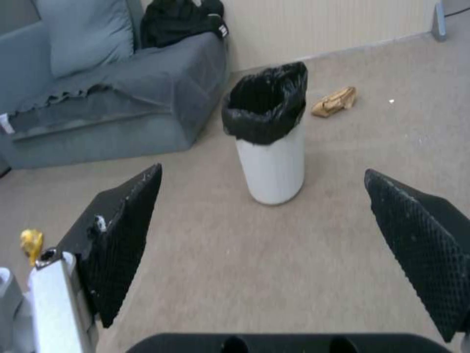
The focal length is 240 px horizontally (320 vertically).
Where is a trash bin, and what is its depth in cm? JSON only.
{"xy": [274, 120], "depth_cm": 59.8}
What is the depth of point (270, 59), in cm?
159.5
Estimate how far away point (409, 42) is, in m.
1.277
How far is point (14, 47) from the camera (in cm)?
147.1
